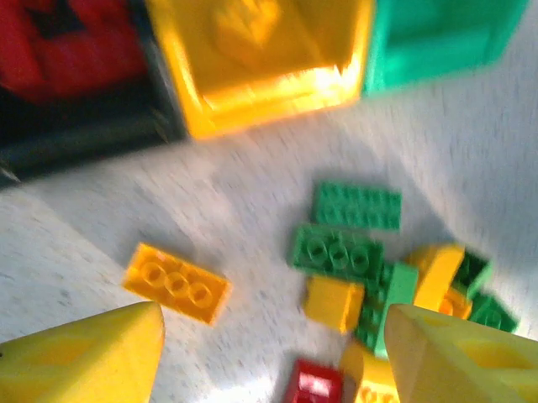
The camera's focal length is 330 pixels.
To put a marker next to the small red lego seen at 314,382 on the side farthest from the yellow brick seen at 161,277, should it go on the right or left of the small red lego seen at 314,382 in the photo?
right
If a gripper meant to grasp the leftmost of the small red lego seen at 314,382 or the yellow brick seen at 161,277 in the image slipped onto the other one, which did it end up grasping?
the small red lego
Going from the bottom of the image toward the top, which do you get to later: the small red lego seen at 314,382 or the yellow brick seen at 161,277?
the yellow brick
